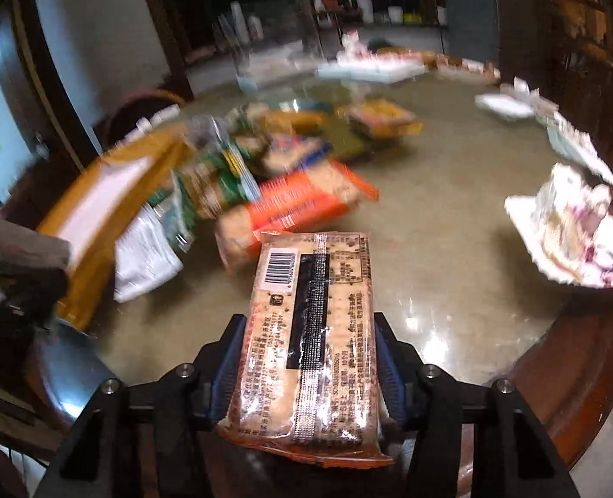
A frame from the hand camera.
The camera depth at the spot at pixel column 328, row 327 is 10 cm.
From where the picture was taken, the spot at pixel column 118, row 216 is about 22 cm away.
For the spot at pixel column 177, row 173 versus the spot at pixel column 148, row 97, the deeper object is the spot at pixel column 148, row 97.
Of the spot at pixel column 130, row 70 and the spot at pixel column 436, row 171, the one nearer the lens is the spot at pixel column 436, row 171.
